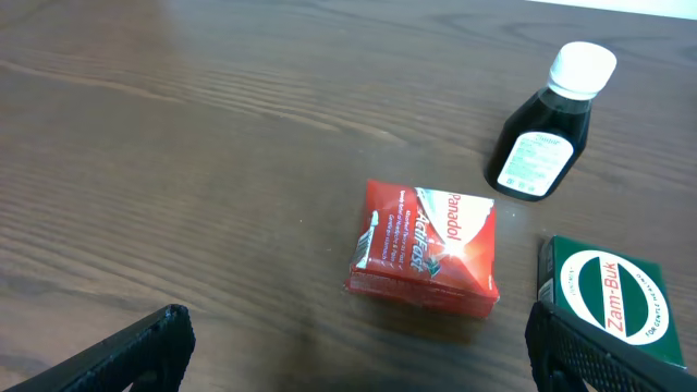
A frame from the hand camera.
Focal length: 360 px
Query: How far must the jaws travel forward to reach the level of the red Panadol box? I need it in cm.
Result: Approx. 10 centimeters
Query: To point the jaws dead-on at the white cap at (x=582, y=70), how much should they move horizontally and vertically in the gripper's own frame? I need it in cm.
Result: Right by 13 centimeters, then up by 5 centimeters
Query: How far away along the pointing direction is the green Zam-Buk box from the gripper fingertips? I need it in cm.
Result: Approx. 8 centimeters
